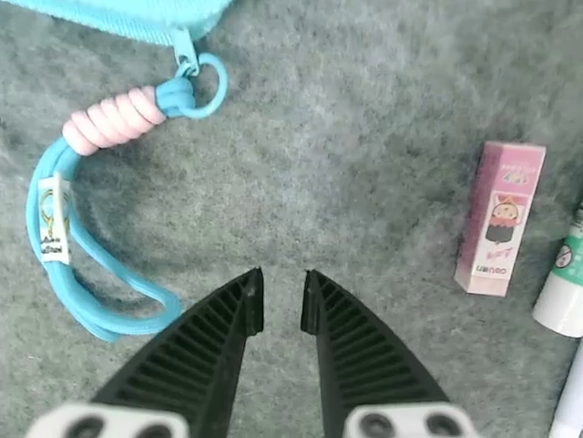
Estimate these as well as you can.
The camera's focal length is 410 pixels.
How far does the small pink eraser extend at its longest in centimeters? 6.0 cm
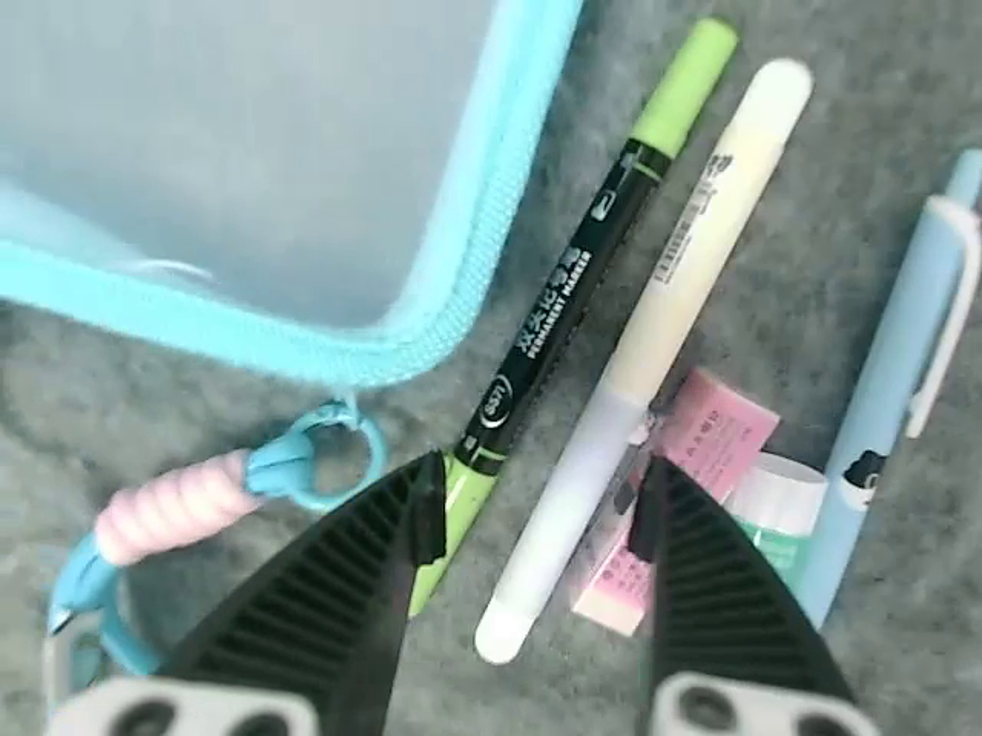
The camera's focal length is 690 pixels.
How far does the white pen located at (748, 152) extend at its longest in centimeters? 14.7 cm
